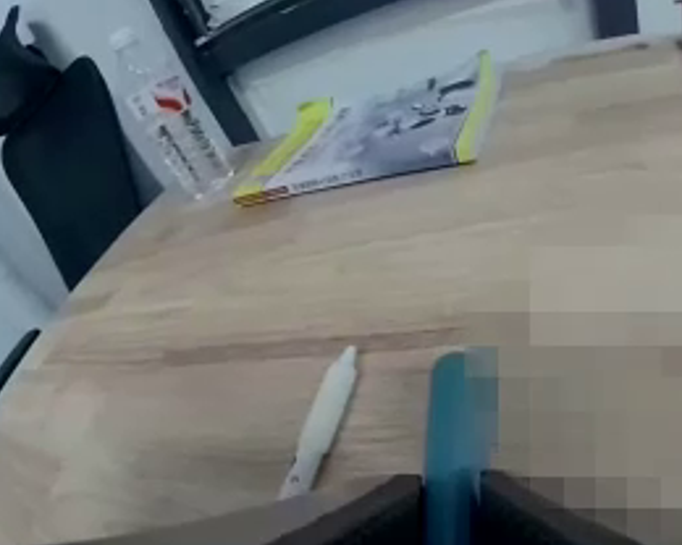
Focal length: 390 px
Relative to the camera, the white pen at 323,415 sits at a depth of 16.8 cm.
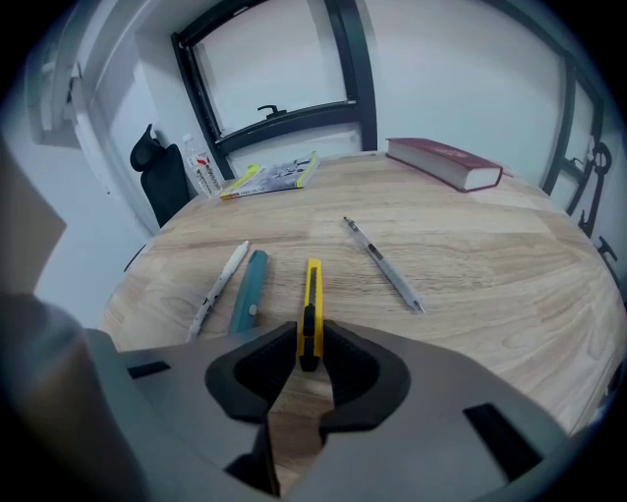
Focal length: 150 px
Relative to the camera, the teal pen at 249,294 sits at a depth of 12.3 cm.
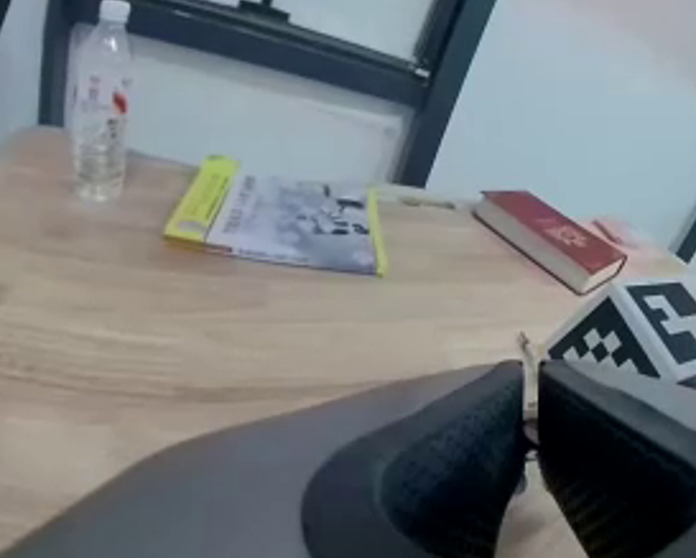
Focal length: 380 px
Relative to the camera, the spot at pixel 462,138 sits at a depth of 106.6 cm.
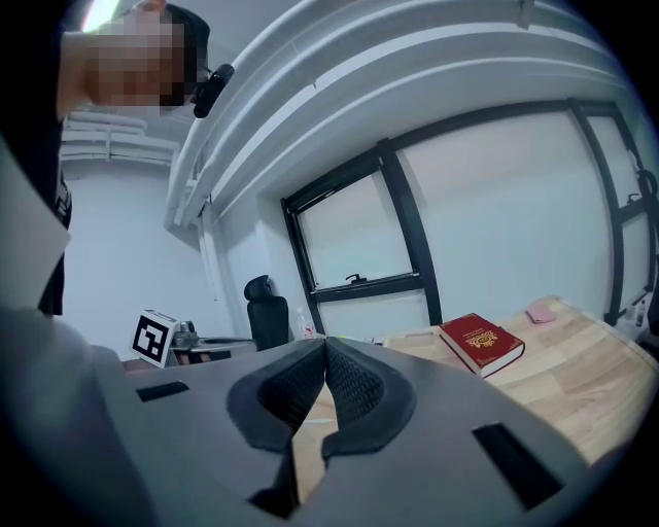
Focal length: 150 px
Relative to the camera, the spot at pixel 183,277 sits at a depth of 123.6 cm.
